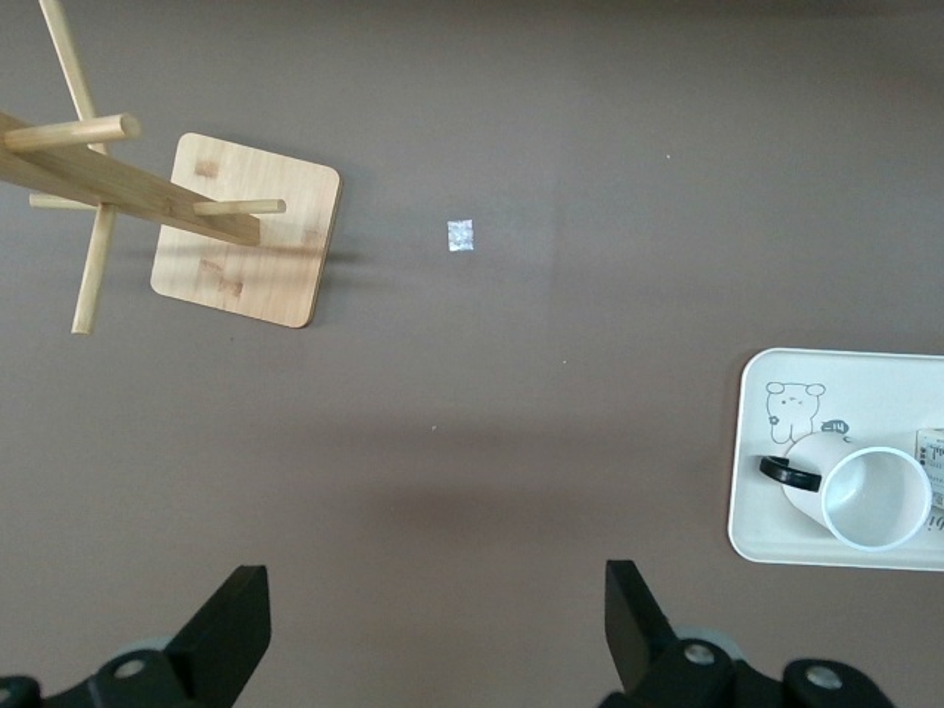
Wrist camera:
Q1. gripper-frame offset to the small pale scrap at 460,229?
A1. 0.6 centimeters to the left, 15.6 centimeters up, 41.5 centimeters forward.

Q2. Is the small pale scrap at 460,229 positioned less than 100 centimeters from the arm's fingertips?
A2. Yes.

